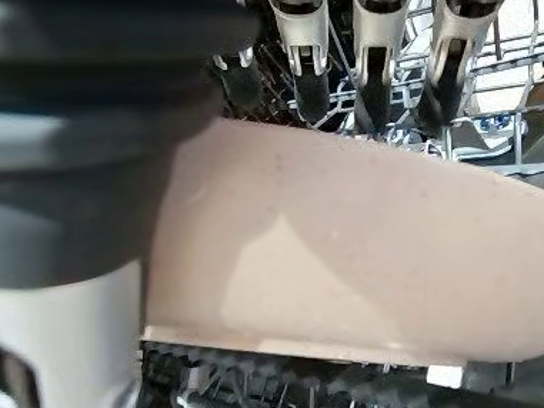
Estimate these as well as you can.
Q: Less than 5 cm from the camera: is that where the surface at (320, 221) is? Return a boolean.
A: false
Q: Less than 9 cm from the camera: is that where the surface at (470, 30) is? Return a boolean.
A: false
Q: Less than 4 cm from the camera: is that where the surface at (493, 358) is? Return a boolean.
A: false
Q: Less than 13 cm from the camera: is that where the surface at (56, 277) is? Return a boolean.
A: true
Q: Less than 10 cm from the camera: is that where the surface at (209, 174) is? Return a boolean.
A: true
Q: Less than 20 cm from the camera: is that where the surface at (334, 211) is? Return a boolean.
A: true
